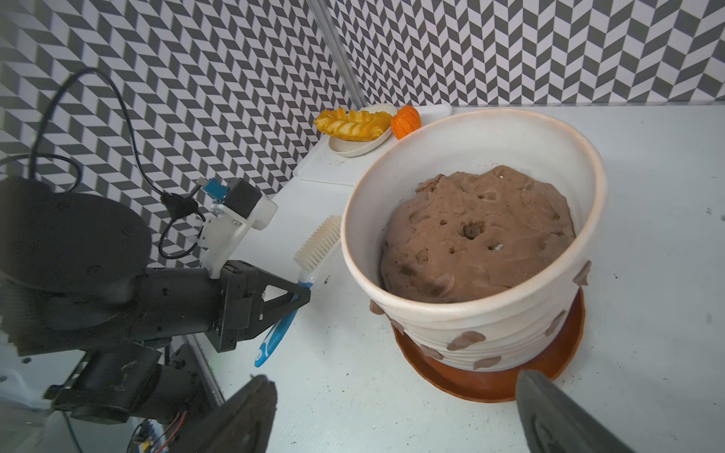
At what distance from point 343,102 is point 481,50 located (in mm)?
441

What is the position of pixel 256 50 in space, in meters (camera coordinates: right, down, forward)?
(-0.286, -0.410, 0.606)

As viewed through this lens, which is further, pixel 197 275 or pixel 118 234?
pixel 197 275

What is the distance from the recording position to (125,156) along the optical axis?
1.620 feet

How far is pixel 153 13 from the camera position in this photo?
0.47 metres

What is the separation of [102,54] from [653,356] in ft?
2.79

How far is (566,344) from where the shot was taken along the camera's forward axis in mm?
237

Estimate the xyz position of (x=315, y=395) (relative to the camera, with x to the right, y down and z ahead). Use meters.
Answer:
(-0.075, 0.184, 0.310)

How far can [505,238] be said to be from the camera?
19.9 centimetres

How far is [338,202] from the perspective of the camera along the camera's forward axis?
1.731ft

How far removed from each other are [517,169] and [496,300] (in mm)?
159

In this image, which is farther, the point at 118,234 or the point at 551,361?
the point at 551,361

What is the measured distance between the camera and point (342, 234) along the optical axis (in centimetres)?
21.5

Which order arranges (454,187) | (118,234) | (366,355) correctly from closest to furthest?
1. (118,234)
2. (454,187)
3. (366,355)

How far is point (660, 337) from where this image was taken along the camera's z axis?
231mm

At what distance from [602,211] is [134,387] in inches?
19.39

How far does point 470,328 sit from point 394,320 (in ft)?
0.17

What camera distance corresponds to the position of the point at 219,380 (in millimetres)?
374

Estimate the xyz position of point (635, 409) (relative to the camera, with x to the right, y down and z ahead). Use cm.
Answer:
(21.5, 13.6, 21.0)

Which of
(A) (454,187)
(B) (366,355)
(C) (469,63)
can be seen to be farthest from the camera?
(C) (469,63)

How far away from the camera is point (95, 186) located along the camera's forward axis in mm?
478

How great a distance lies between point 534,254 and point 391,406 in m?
0.21
